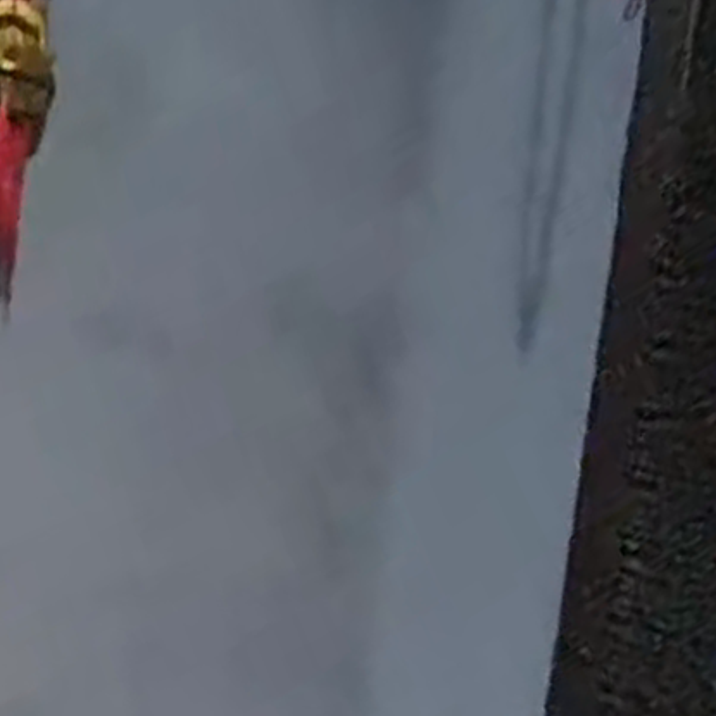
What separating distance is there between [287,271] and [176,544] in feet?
1.187

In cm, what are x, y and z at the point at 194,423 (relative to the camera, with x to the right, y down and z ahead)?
(-17.7, 7.1, 138.0)

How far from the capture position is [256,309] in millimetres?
1305

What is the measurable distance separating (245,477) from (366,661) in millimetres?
237

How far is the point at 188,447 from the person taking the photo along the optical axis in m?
1.392

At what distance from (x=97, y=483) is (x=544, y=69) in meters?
0.684

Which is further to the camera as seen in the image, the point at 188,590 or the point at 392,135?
the point at 188,590

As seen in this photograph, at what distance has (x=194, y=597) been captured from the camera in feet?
4.747

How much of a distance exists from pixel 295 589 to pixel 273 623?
2.30 inches

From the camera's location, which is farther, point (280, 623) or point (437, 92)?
point (280, 623)

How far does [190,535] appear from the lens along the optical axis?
4.672 ft

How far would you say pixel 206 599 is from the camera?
1443 millimetres

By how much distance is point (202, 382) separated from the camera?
1.367m

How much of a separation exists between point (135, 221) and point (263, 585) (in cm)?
41.9

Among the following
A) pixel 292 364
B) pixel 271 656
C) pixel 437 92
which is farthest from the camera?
pixel 271 656

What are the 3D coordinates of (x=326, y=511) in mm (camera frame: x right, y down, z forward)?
(-32, 159, 1331)

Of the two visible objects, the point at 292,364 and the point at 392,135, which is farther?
the point at 292,364

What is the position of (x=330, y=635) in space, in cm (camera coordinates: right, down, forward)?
(-3.0, 30.1, 138.6)

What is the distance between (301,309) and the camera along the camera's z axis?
1.275 metres

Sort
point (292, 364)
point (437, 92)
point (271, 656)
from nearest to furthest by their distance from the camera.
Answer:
point (437, 92) → point (292, 364) → point (271, 656)

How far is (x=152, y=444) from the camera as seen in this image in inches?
55.38

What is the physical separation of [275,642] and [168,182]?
0.519m

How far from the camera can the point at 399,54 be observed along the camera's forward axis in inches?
44.36
